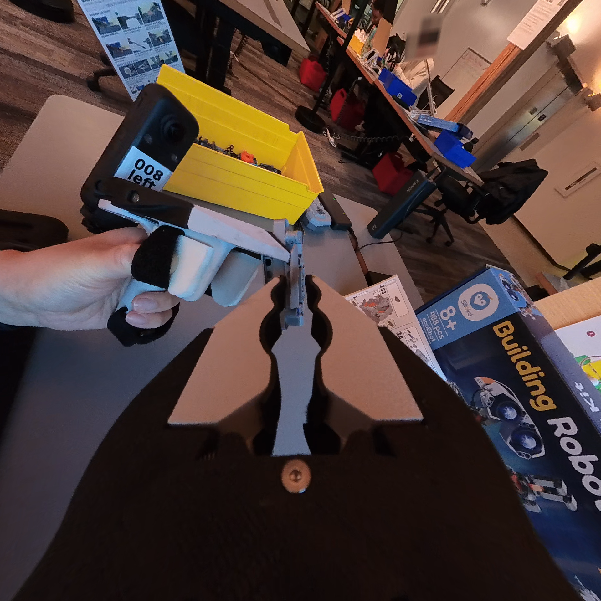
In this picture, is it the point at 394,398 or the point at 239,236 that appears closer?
the point at 394,398

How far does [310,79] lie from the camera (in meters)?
3.537

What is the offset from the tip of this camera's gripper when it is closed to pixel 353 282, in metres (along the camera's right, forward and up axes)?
(0.115, 0.382, 0.024)

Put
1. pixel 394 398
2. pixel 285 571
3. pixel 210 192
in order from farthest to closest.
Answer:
pixel 210 192 > pixel 394 398 > pixel 285 571

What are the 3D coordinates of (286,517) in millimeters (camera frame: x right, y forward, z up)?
(-3, 45, -38)

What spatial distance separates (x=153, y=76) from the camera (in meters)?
1.168

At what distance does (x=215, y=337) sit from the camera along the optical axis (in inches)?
3.58

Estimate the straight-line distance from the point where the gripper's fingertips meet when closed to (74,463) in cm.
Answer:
24.9

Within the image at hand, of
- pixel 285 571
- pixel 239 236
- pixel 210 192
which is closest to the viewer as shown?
pixel 285 571

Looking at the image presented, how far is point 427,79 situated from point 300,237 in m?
3.062

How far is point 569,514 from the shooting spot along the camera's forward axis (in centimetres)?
21.3

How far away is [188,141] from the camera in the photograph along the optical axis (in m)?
0.218

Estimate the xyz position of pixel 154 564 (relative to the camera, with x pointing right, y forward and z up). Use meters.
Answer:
(-0.023, 0.040, -0.042)

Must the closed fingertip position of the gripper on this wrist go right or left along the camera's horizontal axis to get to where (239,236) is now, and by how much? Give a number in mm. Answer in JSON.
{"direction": "left", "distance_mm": 34}

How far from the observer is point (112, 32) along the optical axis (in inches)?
39.28

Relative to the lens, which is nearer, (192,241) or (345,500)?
(345,500)

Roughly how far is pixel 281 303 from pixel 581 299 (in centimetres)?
40.0

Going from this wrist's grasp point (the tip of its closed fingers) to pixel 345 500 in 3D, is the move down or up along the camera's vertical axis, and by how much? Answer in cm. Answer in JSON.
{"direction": "down", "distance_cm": 5.0}

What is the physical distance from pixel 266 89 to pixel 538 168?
9.382ft

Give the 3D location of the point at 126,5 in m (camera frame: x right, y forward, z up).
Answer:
(-0.663, 0.964, 1.126)

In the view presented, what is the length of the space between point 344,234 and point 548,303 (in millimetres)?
399

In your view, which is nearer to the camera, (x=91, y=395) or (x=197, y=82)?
(x=91, y=395)

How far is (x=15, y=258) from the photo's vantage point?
17.1cm

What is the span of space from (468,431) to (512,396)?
27.3cm

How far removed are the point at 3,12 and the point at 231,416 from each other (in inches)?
111.81

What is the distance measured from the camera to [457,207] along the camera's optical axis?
8.572 feet

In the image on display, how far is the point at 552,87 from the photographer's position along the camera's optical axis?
15.924 ft
